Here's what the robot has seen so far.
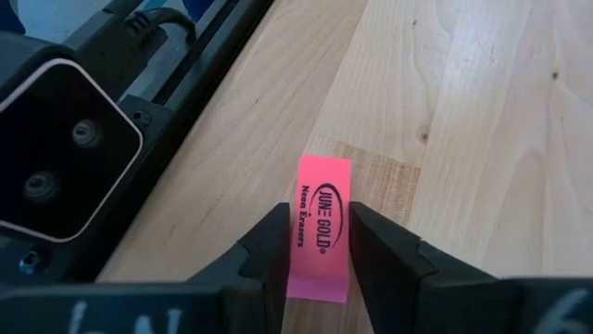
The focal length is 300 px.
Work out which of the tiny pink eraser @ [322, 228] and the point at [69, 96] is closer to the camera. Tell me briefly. The point at [69, 96] is closer.
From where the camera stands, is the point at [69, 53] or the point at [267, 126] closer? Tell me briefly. Should be the point at [69, 53].
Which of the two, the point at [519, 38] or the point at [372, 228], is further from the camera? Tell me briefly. The point at [519, 38] is the farther one.
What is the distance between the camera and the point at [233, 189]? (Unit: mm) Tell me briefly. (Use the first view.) Depth: 117 millimetres.
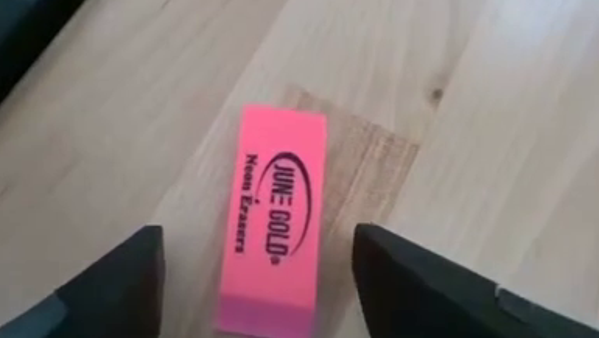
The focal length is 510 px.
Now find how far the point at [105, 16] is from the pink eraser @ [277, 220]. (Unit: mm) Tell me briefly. That's roughly 72 millimetres.
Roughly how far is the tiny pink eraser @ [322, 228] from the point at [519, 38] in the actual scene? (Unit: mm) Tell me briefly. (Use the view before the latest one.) About 144 millimetres apart.
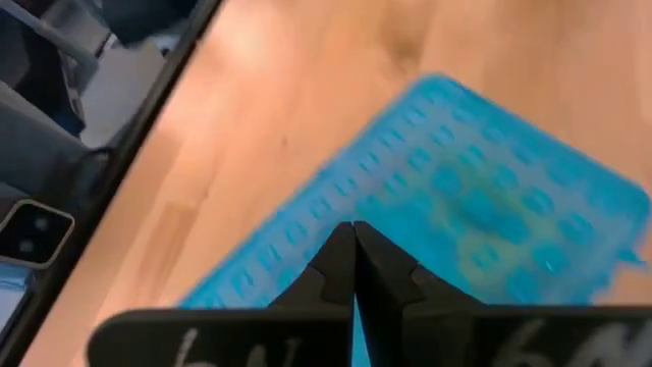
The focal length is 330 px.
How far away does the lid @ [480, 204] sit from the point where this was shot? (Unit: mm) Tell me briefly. It's roughly 150 millimetres from the lens.
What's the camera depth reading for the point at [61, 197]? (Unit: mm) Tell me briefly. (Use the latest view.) 265 millimetres or so.
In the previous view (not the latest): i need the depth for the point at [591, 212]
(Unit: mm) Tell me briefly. Its depth is about 128 millimetres.
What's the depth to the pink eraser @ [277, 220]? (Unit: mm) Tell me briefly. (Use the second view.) I'd estimate 108 millimetres.
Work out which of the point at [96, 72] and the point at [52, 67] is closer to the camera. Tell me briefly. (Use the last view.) Going with the point at [52, 67].
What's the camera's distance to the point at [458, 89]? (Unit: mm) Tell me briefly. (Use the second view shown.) Close to 135 millimetres.
